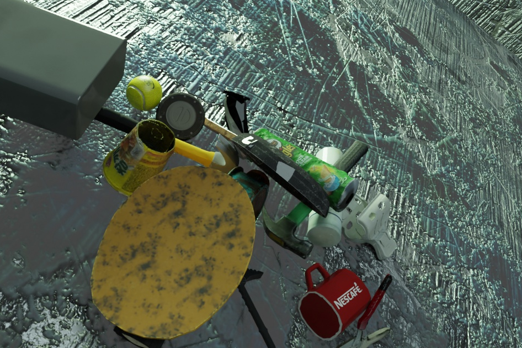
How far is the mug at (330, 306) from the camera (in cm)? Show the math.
Opposite edges: (303, 321), (354, 273)
Physical span across the view: about 12.1 cm
Span in the image = sqrt((354 - 303)^2 + (321 - 273)^2) = 70 px
Focal length: about 510 px
Depth = focal length * physical span / span in the image = 510 * 12.1 / 70 = 88.2 cm
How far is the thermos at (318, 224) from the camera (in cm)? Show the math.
Opposite edges: (328, 146), (323, 247)
Physical span across the view: about 20.8 cm
Span in the image = sqrt((328 - 323)^2 + (247 - 146)^2) = 101 px
Depth = focal length * physical span / span in the image = 510 * 20.8 / 101 = 105.0 cm
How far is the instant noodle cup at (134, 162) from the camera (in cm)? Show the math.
Opposite edges: (169, 128), (111, 186)
Physical span across the view: about 13.4 cm
Span in the image = sqrt((169 - 111)^2 + (186 - 128)^2) = 82 px
Depth = focal length * physical span / span in the image = 510 * 13.4 / 82 = 83.3 cm
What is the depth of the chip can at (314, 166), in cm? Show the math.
Opposite edges: (253, 132), (352, 198)
Physical span across the view: about 22.6 cm
Span in the image = sqrt((352 - 253)^2 + (198 - 132)^2) = 119 px
Depth = focal length * physical span / span in the image = 510 * 22.6 / 119 = 96.9 cm
